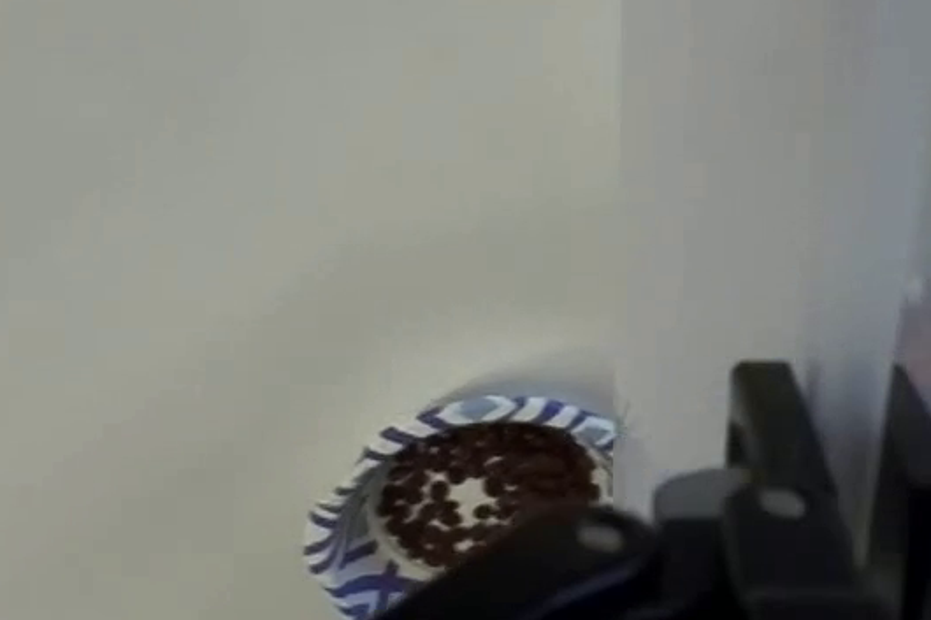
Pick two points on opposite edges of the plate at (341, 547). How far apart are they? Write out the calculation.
Physical span ~ 13.0 cm
Edges: (306, 558), (597, 413)
Apparent span = sqrt((597 - 306)**2 + (558 - 413)**2) = 325 px
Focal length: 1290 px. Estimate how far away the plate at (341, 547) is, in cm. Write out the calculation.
Distance from the camera = focal length * physical span / apparent span = 1290 * 13.0 / 325 = 51.6 cm
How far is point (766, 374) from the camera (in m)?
0.162
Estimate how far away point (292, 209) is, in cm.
46.4
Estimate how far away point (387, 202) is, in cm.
46.8
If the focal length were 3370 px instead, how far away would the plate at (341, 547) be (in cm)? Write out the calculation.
Distance from the camera = focal length * physical span / apparent span = 3370 * 13.0 / 325 = 134.8 cm
